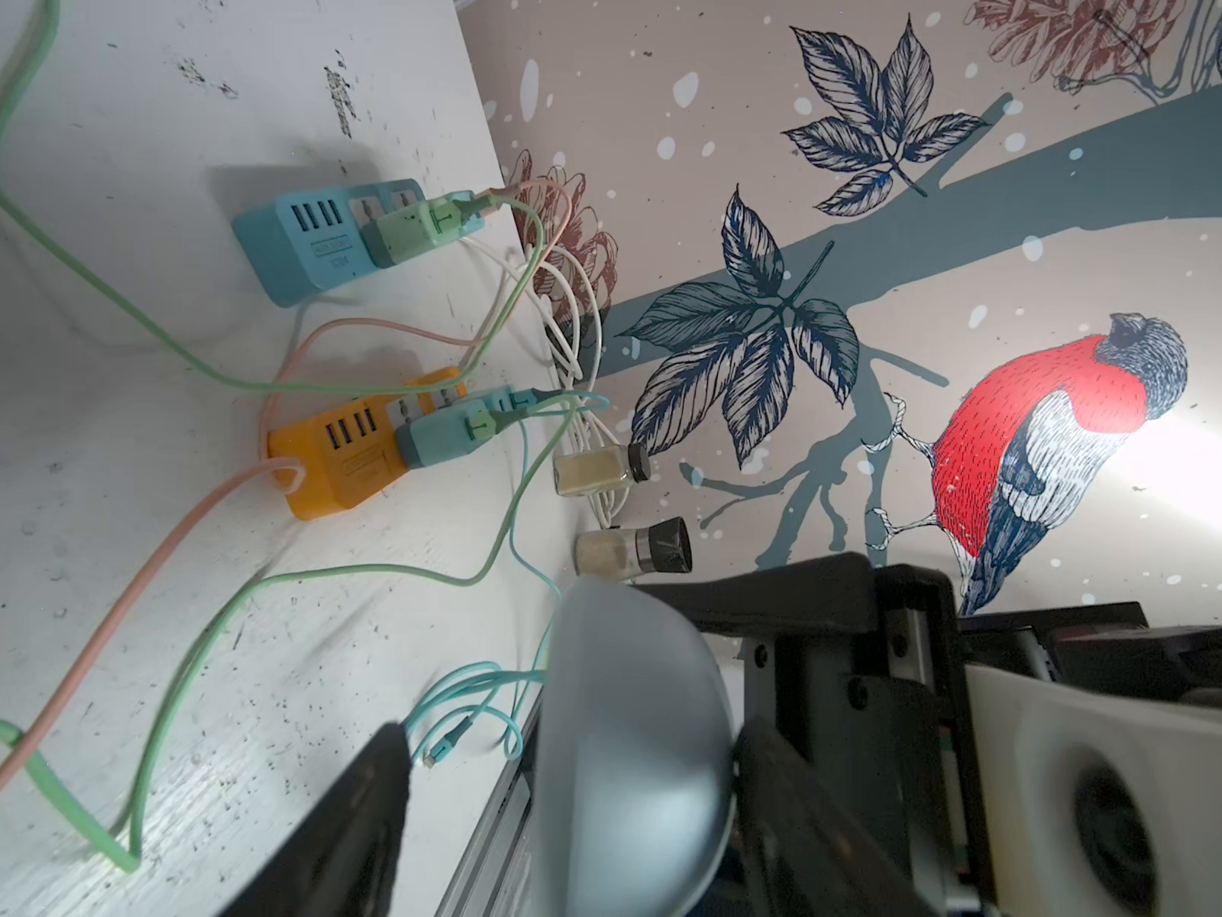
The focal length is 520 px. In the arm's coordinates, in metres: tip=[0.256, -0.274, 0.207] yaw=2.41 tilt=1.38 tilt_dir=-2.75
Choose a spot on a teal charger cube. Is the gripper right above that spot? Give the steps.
Teal charger cube: at (301, 240)
Where the gripper would land: (13, 783)
Offset right in the image ≈ -0.007 m, after correcting for the viewing angle (in raw pixels, the point is right of the landing spot)
Offset up in the image ≈ 0.233 m
Image right, in the arm's axes = (cos(yaw), sin(yaw)) = (cos(2.41), sin(2.41)) = (-0.744, 0.668)
Image up, in the arm's axes = (-sin(yaw), cos(yaw)) = (-0.668, -0.744)
Move = offset right · image right + offset up · image up = -0.007 · (-0.744, 0.668) + 0.233 · (-0.668, -0.744) = (-0.150, -0.178) m
Goal = tip + move = (0.256, -0.274) + (-0.150, -0.178) = (0.106, -0.452) m
Distance to move = √((-0.150)² + (-0.178)²) = 0.233 m
Lined up (within 0.02 m)? 0.233 ≥ 0.02, so no
